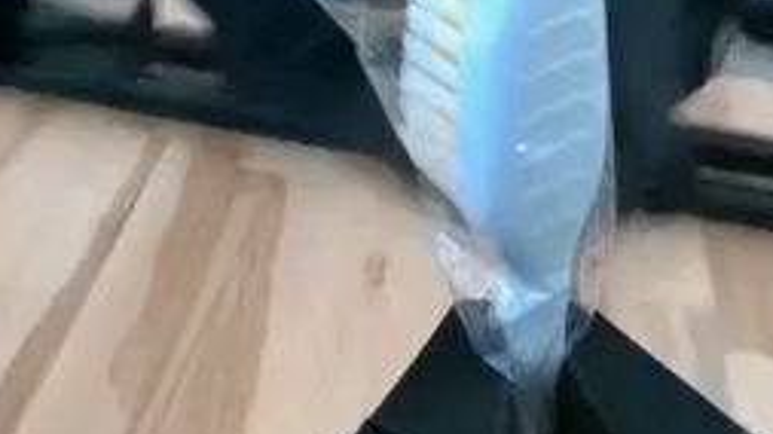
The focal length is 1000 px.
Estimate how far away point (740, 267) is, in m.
0.55
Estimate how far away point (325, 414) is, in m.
0.42
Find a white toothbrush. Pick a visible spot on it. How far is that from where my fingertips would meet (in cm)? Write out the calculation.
Where the fingertips would meet: at (528, 343), depth ≈ 10.9 cm
White toothbrush: at (502, 90), depth ≈ 8.9 cm
Ahead = object depth - fingertip depth = 8.9 - 10.9 = -2.0 cm
Right of the fingertips ≈ -0.4 cm
Down from the fingertips ≈ -2.6 cm
Distance = √(ahead² + right² + down²) = √((-2.0)² + (-0.4)² + (-2.6)²) = 3.3 cm
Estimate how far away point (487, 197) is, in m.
0.09
